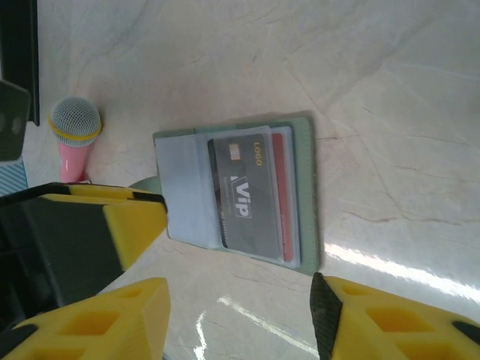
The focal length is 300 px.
left or right of the jaws: the reddish card near (277, 138)
=> Right.
up or down in the picture so the gripper points at the reddish card near (277, 138)
=> Up.
Please report the distance between the fingertips and the dark card near (241, 161). I need it in centimetres. Round it.
=> Around 12 cm.
Compute the distance from the fingertips to the grey credit card marked LOGO. I need it in centimetres. Round it.
=> Around 12 cm.
the depth at the reddish card near (277, 138) in centimetres? Round it.
=> Around 18 cm.
